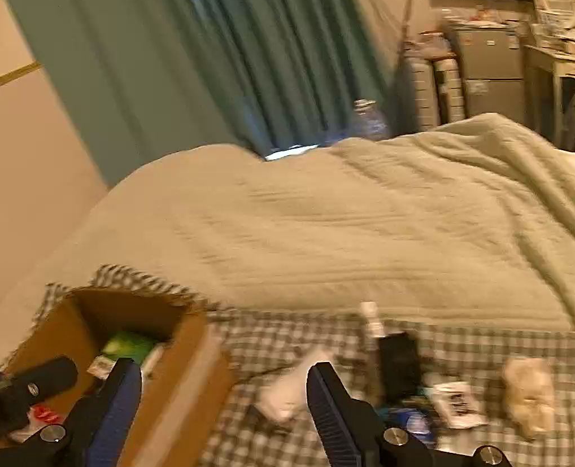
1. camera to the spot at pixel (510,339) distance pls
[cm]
It's roughly 32.7 cm from the lens.
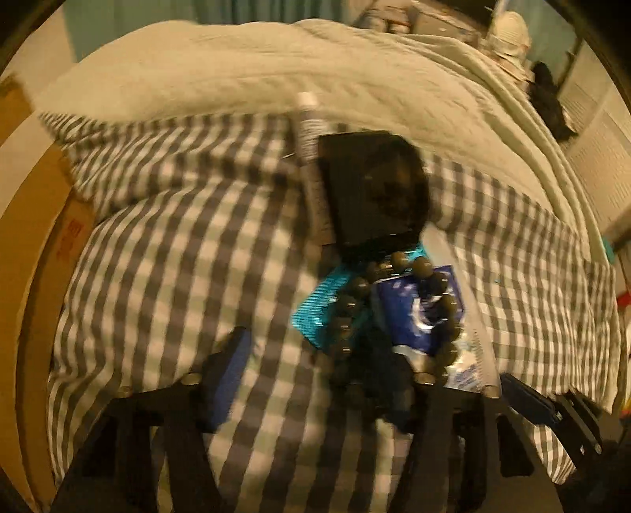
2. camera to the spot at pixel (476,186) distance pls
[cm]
It's roughly 14.4 cm from the lens.
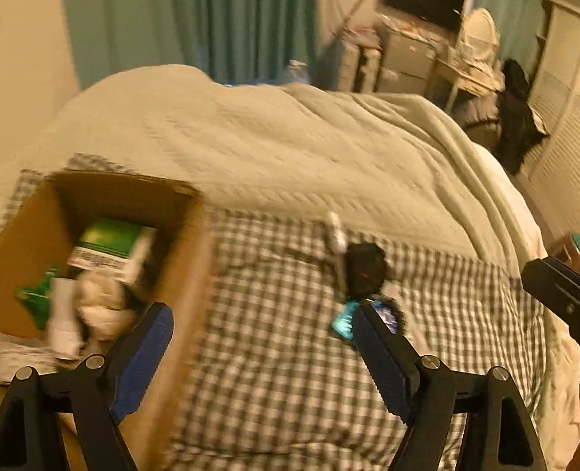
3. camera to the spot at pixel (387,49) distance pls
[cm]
It's roughly 153.1 cm from the lens.
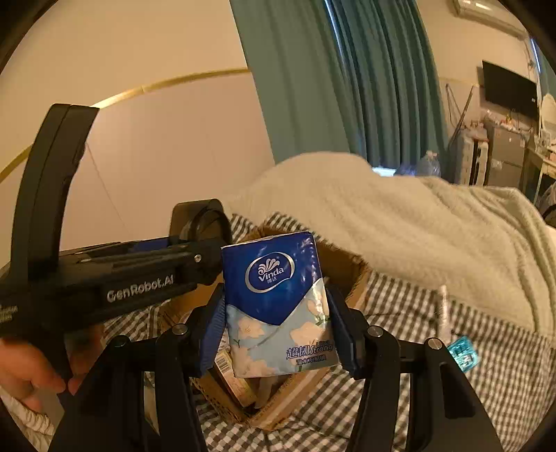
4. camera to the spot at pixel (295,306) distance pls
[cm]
It's roughly 9.9 cm from the lens.
